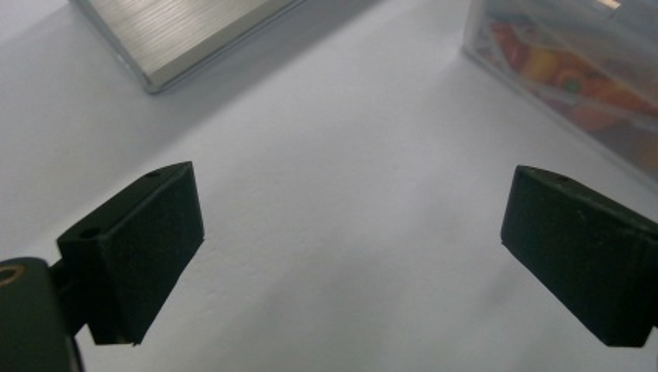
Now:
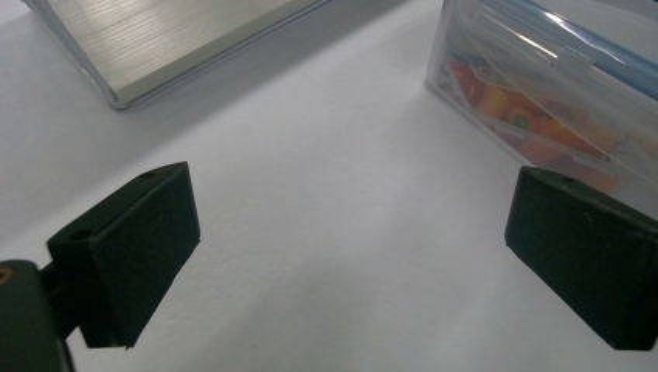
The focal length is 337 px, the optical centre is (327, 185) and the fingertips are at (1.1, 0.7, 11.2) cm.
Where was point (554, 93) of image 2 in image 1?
[614, 51]
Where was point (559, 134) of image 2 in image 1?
[617, 96]
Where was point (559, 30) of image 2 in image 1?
out of view
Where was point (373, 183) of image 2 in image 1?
[406, 158]
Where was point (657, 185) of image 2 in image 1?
out of view
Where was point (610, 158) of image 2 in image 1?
out of view
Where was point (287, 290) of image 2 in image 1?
[320, 267]
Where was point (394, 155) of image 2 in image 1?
[429, 129]
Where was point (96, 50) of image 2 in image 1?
[129, 35]
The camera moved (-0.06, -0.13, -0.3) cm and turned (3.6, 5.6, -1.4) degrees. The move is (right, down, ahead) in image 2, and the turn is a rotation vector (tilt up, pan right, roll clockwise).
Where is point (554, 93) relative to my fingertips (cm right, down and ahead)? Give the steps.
Match in image 1: (614, 51)
Lens distortion: small
With the camera's turn undone = (614, 51) rotated by (-3.6, -5.6, 1.4) degrees = (559, 90)
Disparity in x = 559 - 554 = 5 px, too small to triangulate
Depth ≈ 13.9 cm
Right of the camera = (x - centre x) * depth / focal length = (554 - 327) * 13.9 / 337 = 9.4 cm
Down from the camera = (y - centre y) * depth / focal length = (93 - 185) * 13.9 / 337 = -3.8 cm
From the fingertips = (right, down, depth) - fingertips = (9.4, -3.8, 13.9) - (1.1, 0.7, 11.2) = (8.3, -4.5, 2.7) cm
Would closing now pinch that exact spot? no
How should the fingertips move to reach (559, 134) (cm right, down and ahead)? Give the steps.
Match in image 1: (617, 96)
Lens distortion: small
With the camera's turn undone = (617, 96) rotated by (-3.6, -5.6, 1.4) degrees = (562, 130)
Disparity in y = 130 - 134 = -4 px, too small to triangulate
Depth ≈ 14.9 cm
Right of the camera = (x - centre x) * depth / focal length = (559 - 327) * 14.9 / 337 = 10.3 cm
Down from the camera = (y - centre y) * depth / focal length = (134 - 185) * 14.9 / 337 = -2.3 cm
From the fingertips = (right, down, depth) - fingertips = (10.3, -2.3, 14.9) - (1.1, 0.7, 11.2) = (9.2, -3.0, 3.7) cm
Would closing now pinch that exact spot? no
